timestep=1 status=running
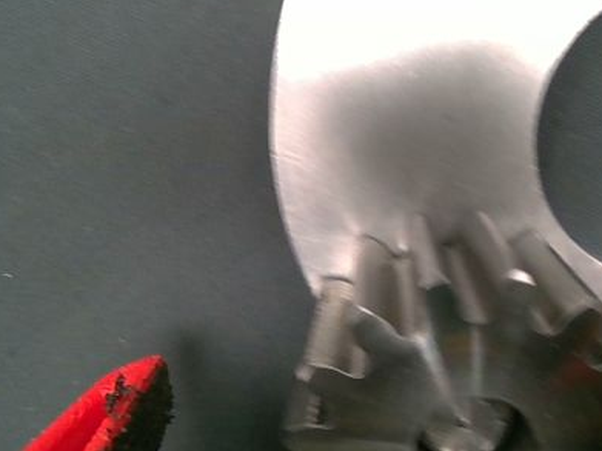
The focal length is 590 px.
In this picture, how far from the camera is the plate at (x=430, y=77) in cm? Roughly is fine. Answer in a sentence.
Measured from the camera, the plate at (x=430, y=77) is 9 cm away.
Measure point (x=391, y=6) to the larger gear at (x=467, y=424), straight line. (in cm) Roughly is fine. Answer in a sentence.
A straight line from point (x=391, y=6) to the larger gear at (x=467, y=424) would be 6 cm long.
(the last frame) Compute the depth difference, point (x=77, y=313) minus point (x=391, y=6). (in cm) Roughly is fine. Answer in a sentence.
Point (x=77, y=313) is farther from the camera than point (x=391, y=6) by 3 cm.
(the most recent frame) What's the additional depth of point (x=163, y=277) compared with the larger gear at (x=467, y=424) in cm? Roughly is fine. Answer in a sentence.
The extra depth of point (x=163, y=277) over the larger gear at (x=467, y=424) is 3 cm.
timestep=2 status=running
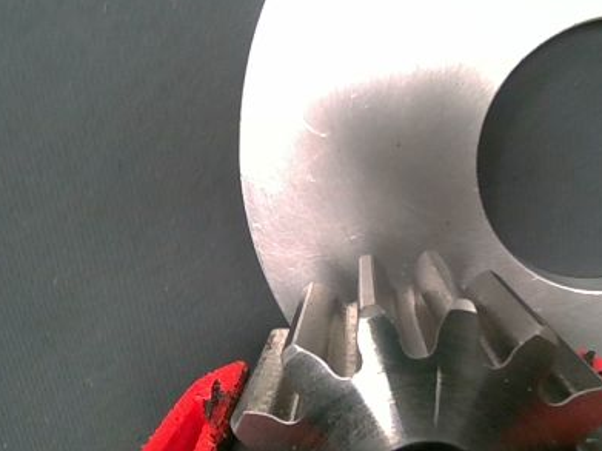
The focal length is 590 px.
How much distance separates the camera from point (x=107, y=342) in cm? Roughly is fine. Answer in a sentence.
The camera is separated from point (x=107, y=342) by 13 cm.
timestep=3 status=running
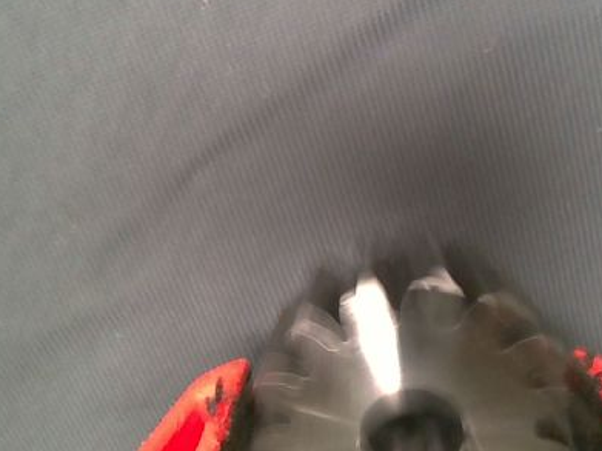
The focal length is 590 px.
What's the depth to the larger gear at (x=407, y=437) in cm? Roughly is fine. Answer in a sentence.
Measured from the camera, the larger gear at (x=407, y=437) is 9 cm away.
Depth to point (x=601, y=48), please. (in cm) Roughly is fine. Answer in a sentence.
The camera is separated from point (x=601, y=48) by 10 cm.
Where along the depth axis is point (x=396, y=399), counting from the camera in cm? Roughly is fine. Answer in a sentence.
The depth of point (x=396, y=399) is 8 cm.
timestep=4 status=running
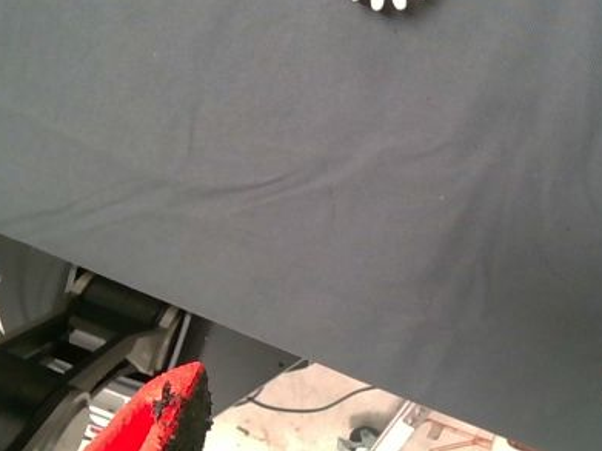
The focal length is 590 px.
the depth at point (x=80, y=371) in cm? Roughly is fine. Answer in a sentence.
From the viewpoint of this photo, point (x=80, y=371) is 71 cm away.
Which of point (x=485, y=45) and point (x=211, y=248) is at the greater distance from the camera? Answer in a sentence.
Comparing point (x=485, y=45) with point (x=211, y=248), the object at greater depth is point (x=211, y=248).
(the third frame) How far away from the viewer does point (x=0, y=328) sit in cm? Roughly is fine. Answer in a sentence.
Point (x=0, y=328) appears at a camera distance of 13 cm.
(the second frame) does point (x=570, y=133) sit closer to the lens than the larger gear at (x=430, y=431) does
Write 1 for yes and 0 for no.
0
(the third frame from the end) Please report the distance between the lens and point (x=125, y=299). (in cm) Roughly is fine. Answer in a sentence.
The distance from the camera to point (x=125, y=299) is 13 cm.
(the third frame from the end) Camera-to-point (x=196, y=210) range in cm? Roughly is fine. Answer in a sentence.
The depth at point (x=196, y=210) is 12 cm.
